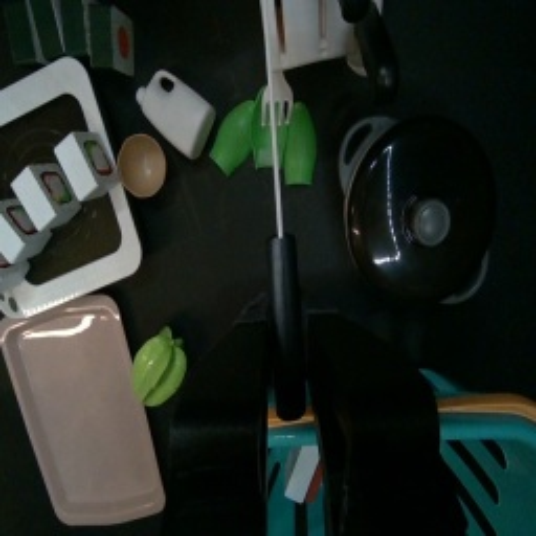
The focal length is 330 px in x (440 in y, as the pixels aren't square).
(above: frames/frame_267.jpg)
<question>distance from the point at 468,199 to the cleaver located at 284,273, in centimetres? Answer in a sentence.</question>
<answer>The distance from the point at 468,199 to the cleaver located at 284,273 is 19.4 centimetres.</answer>
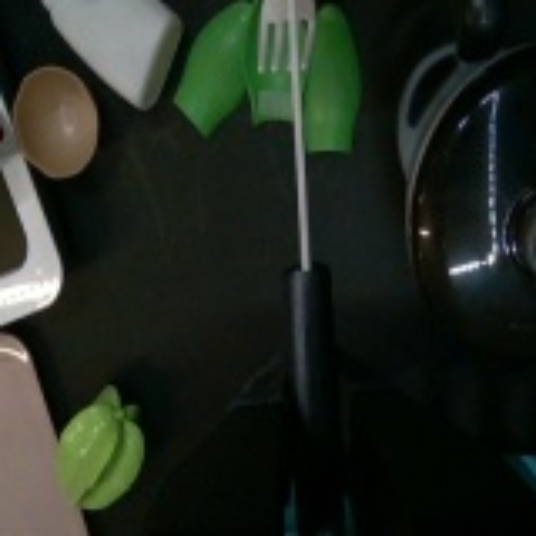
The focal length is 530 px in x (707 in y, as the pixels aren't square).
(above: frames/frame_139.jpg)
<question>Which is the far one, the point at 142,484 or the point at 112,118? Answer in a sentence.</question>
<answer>Ranking the point at 142,484 and the point at 112,118 by depth, the farther comes out as the point at 142,484.</answer>
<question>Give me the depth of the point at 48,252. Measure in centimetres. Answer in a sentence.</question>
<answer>In camera coordinates, the point at 48,252 has a depth of 28.6 centimetres.</answer>
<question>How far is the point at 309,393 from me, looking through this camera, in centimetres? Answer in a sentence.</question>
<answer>The range from the camera to the point at 309,393 is 11.3 centimetres.</answer>
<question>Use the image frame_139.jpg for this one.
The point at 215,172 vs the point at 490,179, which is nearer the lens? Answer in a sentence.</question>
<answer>Weighing the point at 215,172 against the point at 490,179 for camera distance, the nearer is the point at 490,179.</answer>
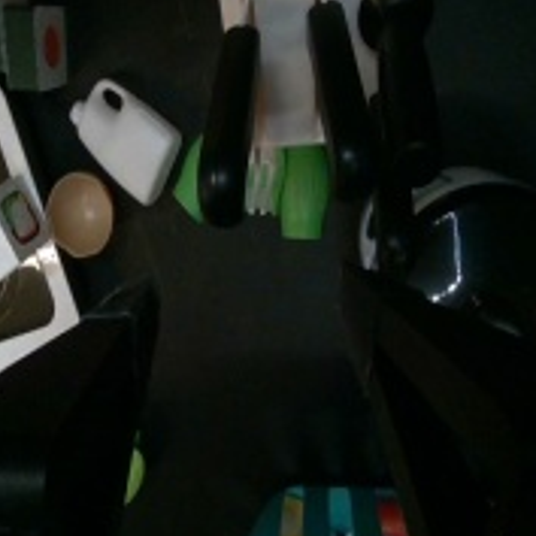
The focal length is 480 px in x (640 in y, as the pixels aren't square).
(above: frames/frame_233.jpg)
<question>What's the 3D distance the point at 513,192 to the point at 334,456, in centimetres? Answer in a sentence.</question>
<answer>A straight line from the point at 513,192 to the point at 334,456 would be 18.2 centimetres long.</answer>
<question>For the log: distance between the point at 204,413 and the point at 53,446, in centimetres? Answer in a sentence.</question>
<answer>From the point at 204,413 to the point at 53,446 it is 28.2 centimetres.</answer>
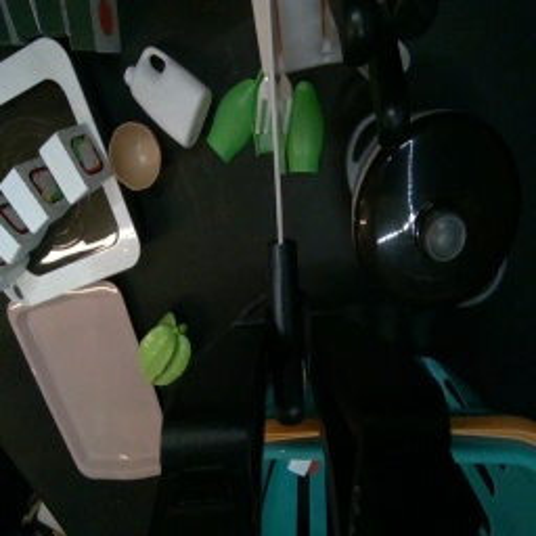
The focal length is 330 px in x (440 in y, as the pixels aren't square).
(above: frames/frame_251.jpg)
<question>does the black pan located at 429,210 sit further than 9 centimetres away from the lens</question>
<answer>Yes.</answer>
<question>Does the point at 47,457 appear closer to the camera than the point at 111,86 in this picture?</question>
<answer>No.</answer>
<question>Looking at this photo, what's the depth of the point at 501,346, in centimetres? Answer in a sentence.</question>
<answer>In this image, the depth of the point at 501,346 is roughly 30.9 centimetres.</answer>
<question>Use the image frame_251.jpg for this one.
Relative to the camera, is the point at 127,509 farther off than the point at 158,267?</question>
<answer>Yes.</answer>
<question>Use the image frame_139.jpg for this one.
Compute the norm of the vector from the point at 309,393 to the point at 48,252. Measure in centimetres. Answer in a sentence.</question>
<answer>Taking depth into account, the point at 309,393 and the point at 48,252 are 21.5 centimetres apart.</answer>
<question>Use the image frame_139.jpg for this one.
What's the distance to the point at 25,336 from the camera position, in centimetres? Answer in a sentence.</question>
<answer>Seen from the camera, the point at 25,336 lies at a depth of 33.7 centimetres.</answer>
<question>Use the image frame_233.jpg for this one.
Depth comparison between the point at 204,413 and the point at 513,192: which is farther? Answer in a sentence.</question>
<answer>When the point at 204,413 and the point at 513,192 are compared by camera distance, the farther is the point at 204,413.</answer>
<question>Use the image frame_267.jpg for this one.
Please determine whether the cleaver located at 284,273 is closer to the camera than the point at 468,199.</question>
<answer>Yes.</answer>
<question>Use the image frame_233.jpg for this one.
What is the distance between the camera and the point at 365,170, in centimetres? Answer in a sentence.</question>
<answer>In camera coordinates, the point at 365,170 has a depth of 11.8 centimetres.</answer>
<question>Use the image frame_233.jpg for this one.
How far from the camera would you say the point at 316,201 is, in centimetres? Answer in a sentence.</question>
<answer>In camera coordinates, the point at 316,201 has a depth of 29.3 centimetres.</answer>
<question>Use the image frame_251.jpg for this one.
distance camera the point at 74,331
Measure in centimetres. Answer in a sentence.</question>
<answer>The range from the camera to the point at 74,331 is 36.7 centimetres.</answer>
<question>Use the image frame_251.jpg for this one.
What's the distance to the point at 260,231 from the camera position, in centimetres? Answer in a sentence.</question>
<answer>As far as I can tell, the point at 260,231 is 30.6 centimetres from the camera.</answer>
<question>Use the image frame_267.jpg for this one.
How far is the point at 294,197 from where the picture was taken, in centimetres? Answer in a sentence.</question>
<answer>The point at 294,197 is at a depth of 31.0 centimetres.</answer>
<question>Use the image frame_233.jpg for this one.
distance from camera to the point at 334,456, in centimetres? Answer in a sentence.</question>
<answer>The scene depth at the point at 334,456 is 34.5 centimetres.</answer>
